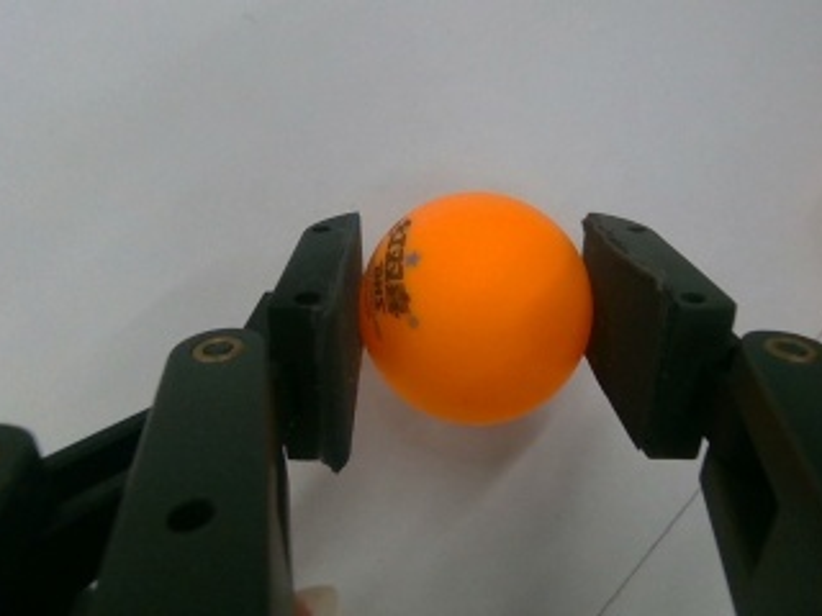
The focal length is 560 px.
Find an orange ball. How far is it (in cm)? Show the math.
Position in the image: (476, 291)
Opposite edges: (394, 226), (558, 389)
Apparent span = sqrt((558 - 394)^2 + (389 - 226)^2) = 231 px
True span: about 3.8 cm
Depth = focal length * true span / apparent span = 560 * 3.8 / 231 = 9.2 cm
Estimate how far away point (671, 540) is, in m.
0.118
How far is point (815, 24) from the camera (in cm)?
16.4
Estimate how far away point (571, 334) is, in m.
0.091
